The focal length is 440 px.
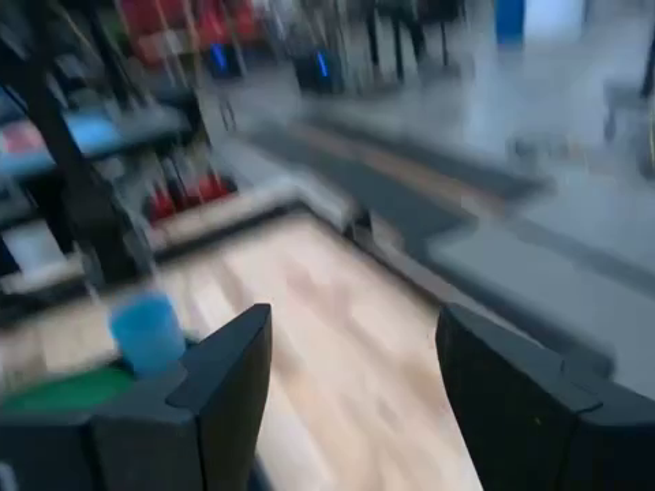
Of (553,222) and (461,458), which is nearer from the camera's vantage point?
(461,458)

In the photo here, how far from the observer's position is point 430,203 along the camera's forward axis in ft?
8.47

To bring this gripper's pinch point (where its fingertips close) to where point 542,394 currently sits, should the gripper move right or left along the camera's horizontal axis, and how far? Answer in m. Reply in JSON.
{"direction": "right", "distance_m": 0.025}

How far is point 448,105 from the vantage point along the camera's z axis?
404.9 cm

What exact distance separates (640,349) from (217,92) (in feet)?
14.56

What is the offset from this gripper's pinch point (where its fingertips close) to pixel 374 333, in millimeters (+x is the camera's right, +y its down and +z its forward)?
(54, 95, 472)

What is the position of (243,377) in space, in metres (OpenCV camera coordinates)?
(-0.016, 0.025, 0.084)

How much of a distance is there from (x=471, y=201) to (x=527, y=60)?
9.917ft

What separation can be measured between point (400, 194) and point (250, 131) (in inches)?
85.00

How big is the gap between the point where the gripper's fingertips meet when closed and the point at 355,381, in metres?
0.43

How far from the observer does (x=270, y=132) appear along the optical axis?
4.25 metres

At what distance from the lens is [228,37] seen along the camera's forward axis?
451.2cm

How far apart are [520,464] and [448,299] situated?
533 millimetres

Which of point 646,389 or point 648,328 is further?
point 648,328

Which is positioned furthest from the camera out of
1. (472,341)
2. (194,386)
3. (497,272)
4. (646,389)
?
(497,272)

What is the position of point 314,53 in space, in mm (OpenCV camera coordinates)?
(-135, -1978, 4620)

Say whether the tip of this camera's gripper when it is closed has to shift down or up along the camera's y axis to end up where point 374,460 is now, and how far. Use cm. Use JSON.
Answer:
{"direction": "down", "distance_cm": 18.9}

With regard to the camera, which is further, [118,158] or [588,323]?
[588,323]

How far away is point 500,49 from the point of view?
5379mm

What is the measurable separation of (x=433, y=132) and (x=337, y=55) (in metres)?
1.72

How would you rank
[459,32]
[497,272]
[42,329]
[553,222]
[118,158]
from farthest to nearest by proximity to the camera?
[459,32], [553,222], [497,272], [118,158], [42,329]

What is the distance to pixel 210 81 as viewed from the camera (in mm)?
4638

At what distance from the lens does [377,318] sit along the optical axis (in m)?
0.60

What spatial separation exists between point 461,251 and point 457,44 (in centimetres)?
374.8

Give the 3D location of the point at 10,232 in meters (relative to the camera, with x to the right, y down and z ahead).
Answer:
(-0.747, -0.031, 1.023)

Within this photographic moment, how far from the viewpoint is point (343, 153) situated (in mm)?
3485

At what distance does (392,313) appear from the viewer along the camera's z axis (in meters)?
0.61
